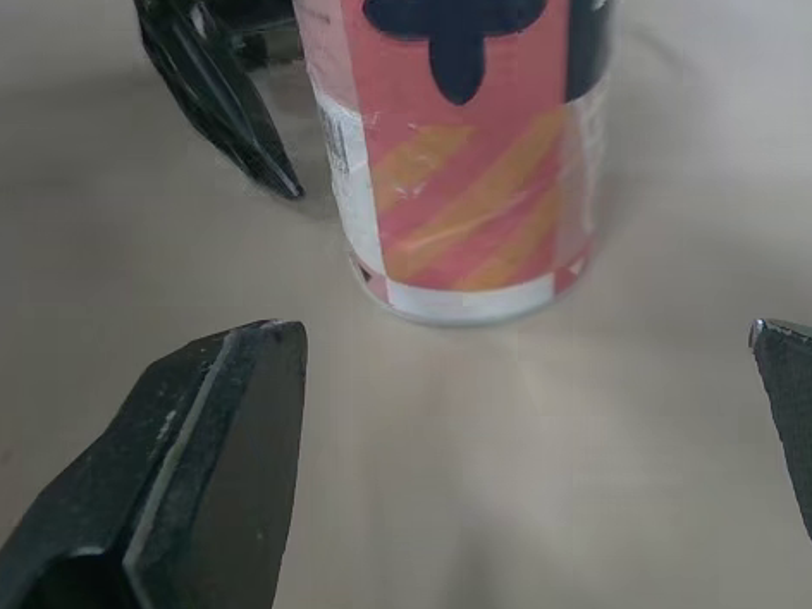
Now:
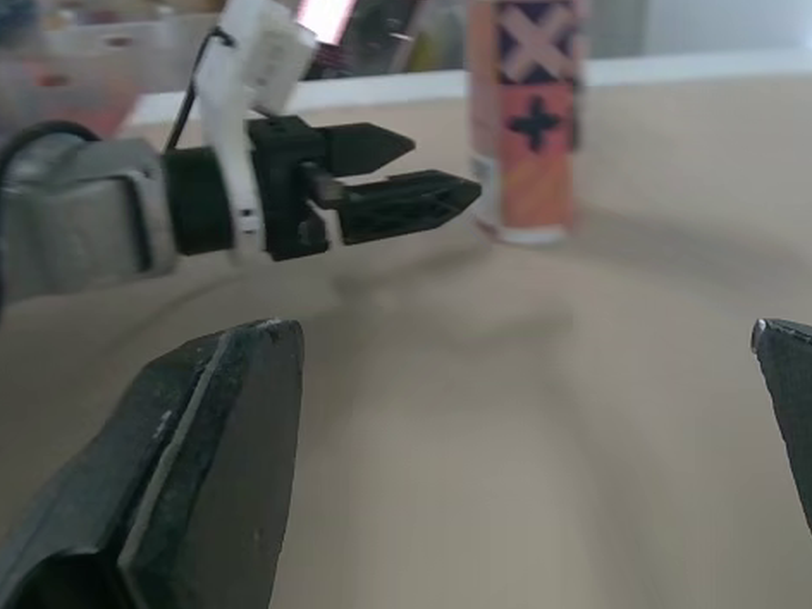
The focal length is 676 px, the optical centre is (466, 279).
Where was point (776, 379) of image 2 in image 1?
on the gripper
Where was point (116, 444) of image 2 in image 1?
on the gripper
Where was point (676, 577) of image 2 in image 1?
[613, 158]
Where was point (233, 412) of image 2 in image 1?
on the gripper
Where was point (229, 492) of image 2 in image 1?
on the gripper
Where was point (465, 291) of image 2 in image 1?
out of view
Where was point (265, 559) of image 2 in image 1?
on the gripper
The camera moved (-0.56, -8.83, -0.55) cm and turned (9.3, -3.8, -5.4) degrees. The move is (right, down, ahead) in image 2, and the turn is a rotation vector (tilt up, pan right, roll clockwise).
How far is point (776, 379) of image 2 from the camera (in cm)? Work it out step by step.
Same point in image 1: it moves with the camera, so can't triangulate
Estimated depth ≈ 9.7 cm
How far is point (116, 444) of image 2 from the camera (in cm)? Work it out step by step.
Same point in image 1: it moves with the camera, so can't triangulate
Estimated depth ≈ 6.2 cm
